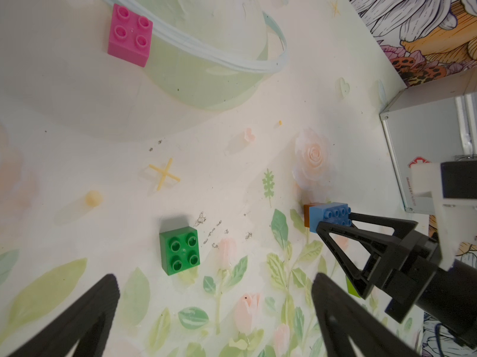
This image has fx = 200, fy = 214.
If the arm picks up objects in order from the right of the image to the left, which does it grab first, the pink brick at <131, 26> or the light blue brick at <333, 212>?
The light blue brick.
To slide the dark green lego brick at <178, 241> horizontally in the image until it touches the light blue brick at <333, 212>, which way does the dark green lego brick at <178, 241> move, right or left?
Right.
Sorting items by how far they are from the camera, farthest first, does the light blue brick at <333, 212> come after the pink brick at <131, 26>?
No.
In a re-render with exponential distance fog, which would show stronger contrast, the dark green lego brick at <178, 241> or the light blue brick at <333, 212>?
The dark green lego brick.
